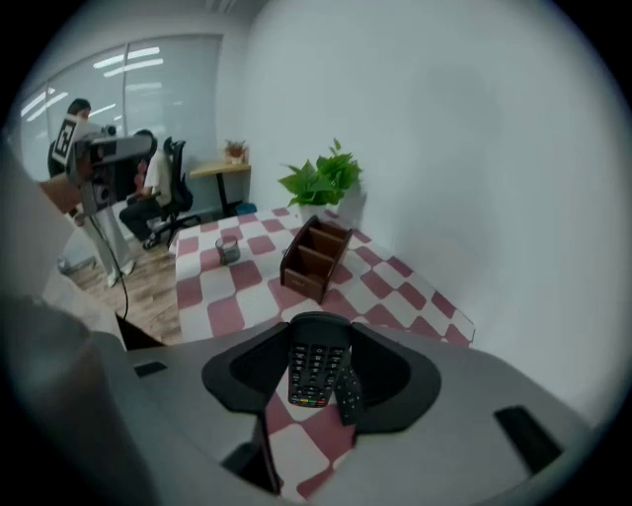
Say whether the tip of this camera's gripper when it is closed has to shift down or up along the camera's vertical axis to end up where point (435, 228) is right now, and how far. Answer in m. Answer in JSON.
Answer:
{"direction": "up", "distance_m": 0.120}

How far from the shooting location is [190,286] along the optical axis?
0.914 ft

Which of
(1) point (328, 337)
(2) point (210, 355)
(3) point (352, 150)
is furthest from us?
(3) point (352, 150)

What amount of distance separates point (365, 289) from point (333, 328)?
0.967 ft

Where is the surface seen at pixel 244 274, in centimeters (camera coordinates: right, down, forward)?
(-17.9, 5.1, 33.8)

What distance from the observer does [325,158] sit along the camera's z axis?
1.494 ft

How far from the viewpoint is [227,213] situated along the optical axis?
5.879ft

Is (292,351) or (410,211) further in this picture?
(410,211)

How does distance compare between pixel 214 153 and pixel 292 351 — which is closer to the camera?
pixel 292 351

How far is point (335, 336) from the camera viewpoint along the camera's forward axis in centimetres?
9.3

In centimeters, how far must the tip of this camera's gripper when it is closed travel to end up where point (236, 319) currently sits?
22.5

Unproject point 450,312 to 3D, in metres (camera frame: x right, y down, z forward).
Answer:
(0.381, 0.173, 0.332)

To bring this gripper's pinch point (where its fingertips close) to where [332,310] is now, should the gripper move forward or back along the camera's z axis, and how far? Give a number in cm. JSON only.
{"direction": "forward", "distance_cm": 20.0}

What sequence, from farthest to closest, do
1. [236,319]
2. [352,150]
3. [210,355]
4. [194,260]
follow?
[352,150], [194,260], [236,319], [210,355]

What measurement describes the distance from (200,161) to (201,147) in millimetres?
170

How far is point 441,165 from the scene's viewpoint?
0.921 feet

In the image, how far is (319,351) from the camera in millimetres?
93

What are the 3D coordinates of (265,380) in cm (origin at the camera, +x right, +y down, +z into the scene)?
(-3.0, 7.1, 6.6)

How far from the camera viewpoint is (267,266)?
1.212 ft

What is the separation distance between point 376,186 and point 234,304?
0.523 m

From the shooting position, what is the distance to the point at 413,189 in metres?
0.366

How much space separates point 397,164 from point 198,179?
6.827ft

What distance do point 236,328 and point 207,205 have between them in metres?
2.124

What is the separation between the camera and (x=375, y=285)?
0.378m

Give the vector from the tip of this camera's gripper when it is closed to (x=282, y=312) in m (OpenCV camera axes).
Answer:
(-0.065, 0.067, 0.179)

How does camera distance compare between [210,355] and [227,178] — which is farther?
[227,178]

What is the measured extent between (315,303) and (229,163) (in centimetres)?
175.2
